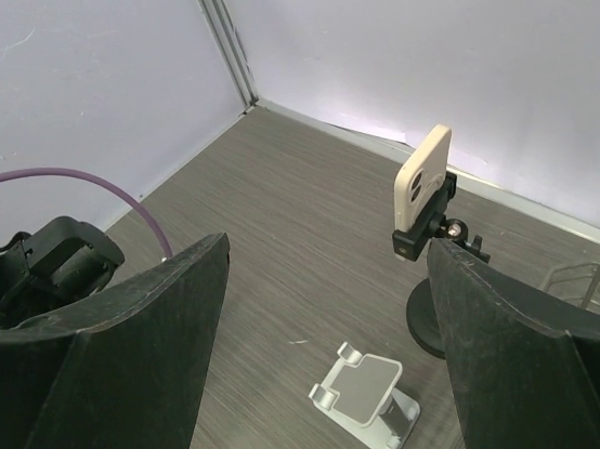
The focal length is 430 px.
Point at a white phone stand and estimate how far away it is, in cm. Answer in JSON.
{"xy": [357, 394], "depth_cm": 39.2}
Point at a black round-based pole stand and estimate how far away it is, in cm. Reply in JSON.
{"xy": [422, 321], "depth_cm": 50.8}
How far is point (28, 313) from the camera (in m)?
0.36
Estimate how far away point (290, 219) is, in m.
0.67
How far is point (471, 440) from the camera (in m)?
0.10
